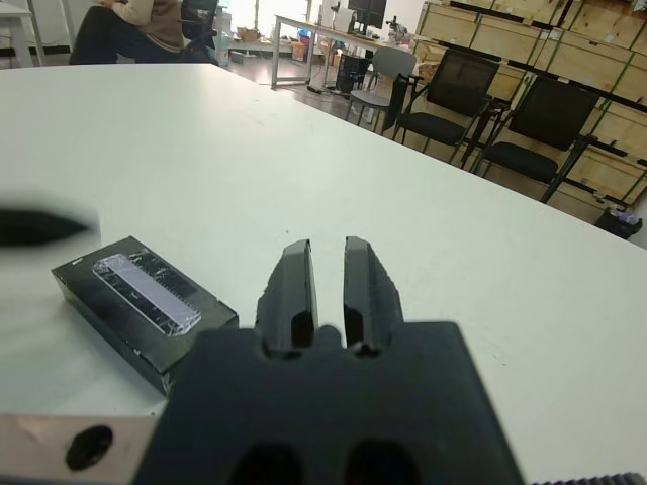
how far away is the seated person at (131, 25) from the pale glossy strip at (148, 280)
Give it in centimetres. approx. 302.9cm
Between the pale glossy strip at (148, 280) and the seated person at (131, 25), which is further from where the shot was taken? the seated person
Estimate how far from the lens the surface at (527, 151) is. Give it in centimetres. approx. 256.3cm
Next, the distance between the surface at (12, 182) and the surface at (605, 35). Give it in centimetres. approx. 376.0cm
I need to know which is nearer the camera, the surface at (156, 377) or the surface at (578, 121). the surface at (156, 377)
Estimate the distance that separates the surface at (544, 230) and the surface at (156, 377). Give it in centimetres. approx. 52.5cm
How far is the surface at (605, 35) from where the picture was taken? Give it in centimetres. approx. 236.9cm
